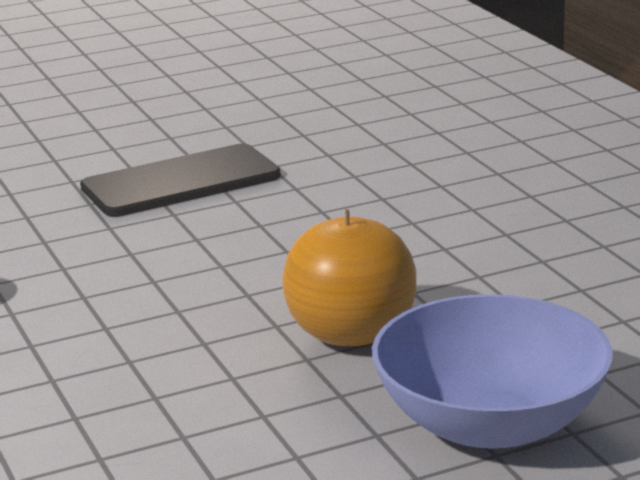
Between the spot at 106,98 and the spot at 357,210, the more distant from the lens is the spot at 106,98.
Measured from the camera, the closer of the phone at pixel 179,179 and the bowl at pixel 492,367 is the bowl.
The spot at 310,223 has a depth from the camera of 1.20 meters.
